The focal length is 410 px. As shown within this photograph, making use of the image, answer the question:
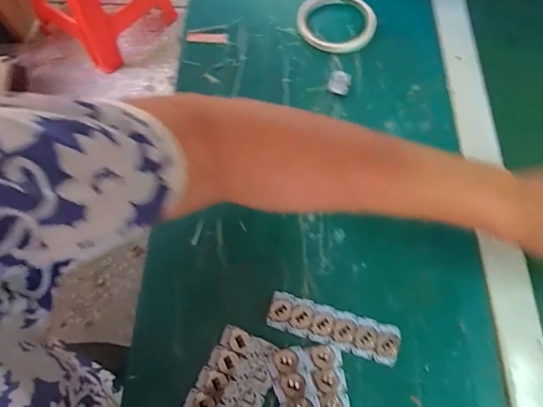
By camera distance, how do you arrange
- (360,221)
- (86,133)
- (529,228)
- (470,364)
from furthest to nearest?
(360,221), (470,364), (529,228), (86,133)

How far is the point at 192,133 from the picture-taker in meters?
0.294

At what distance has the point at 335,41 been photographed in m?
0.486

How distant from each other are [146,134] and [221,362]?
0.190 m

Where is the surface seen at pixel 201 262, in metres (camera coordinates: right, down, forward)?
(-0.063, 0.053, 0.371)

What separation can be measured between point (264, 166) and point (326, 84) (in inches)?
7.76

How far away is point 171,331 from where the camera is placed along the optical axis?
344 mm

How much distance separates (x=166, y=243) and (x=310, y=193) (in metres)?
0.148

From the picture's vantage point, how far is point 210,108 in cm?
29.9

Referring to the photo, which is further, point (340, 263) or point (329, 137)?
point (340, 263)

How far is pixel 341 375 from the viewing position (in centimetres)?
32.1

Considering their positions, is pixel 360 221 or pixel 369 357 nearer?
pixel 369 357

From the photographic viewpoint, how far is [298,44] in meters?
0.488

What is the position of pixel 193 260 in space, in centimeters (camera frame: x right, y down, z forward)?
(-6.9, 5.2, 37.1)

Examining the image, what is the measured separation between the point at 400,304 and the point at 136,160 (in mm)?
246

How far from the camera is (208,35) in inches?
19.31

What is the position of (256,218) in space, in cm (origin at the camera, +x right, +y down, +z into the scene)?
(-1.4, 1.5, 38.5)

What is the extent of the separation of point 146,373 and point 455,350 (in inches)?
9.80

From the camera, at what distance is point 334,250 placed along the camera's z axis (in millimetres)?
370

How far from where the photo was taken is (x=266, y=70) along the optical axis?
471mm

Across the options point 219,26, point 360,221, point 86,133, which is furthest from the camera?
point 219,26

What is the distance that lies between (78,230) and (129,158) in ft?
0.151

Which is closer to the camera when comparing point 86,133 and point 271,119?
point 86,133
